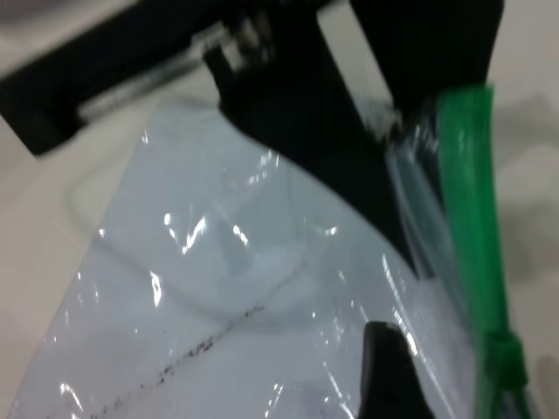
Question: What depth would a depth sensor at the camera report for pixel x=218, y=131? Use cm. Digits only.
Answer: 26.1

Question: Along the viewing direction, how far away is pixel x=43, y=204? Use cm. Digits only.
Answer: 27.0

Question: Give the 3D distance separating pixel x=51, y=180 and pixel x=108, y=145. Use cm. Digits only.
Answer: 3.5

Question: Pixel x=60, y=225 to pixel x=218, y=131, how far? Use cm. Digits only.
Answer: 9.0

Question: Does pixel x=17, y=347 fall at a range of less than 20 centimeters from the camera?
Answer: nope

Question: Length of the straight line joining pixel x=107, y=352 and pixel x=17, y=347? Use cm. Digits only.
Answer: 4.5

